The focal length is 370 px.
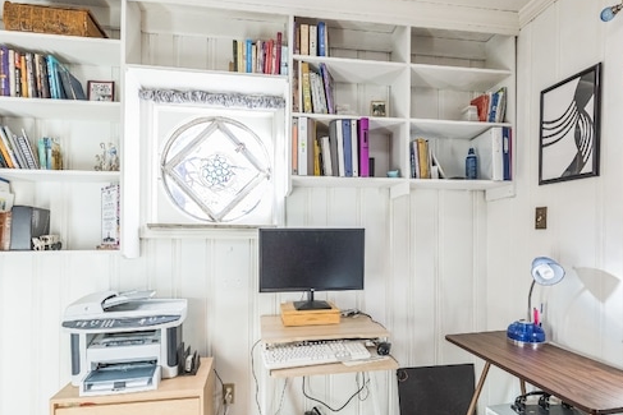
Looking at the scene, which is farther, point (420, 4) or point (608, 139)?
point (420, 4)

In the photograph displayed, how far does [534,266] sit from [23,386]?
269 cm

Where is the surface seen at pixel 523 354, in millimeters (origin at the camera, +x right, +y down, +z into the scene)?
(934, 648, 1563)

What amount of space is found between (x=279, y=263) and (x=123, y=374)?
0.88m

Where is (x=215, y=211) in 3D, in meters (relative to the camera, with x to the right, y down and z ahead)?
(-0.57, 0.03, 2.26)

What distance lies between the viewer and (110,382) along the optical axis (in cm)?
163

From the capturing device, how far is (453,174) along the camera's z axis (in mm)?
2371

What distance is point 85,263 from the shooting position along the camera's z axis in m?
2.07

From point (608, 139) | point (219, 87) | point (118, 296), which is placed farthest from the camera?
point (219, 87)

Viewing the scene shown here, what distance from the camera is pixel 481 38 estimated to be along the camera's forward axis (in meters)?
2.33

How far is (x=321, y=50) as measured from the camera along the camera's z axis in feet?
6.65

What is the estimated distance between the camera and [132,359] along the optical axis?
1734 millimetres

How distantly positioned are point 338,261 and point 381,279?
405mm

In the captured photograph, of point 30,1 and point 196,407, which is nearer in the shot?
point 196,407

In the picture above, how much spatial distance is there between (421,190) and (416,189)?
41 mm

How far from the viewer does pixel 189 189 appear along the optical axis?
7.40ft

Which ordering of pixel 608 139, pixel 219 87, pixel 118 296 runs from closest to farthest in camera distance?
pixel 608 139
pixel 118 296
pixel 219 87

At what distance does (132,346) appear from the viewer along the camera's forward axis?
1.73 metres

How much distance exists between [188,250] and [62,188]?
73 cm

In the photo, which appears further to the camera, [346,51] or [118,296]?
[346,51]

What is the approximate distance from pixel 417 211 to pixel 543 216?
0.69m

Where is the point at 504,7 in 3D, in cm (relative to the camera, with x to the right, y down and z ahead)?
(106, -110, 209)

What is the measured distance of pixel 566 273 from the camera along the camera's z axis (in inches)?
68.6
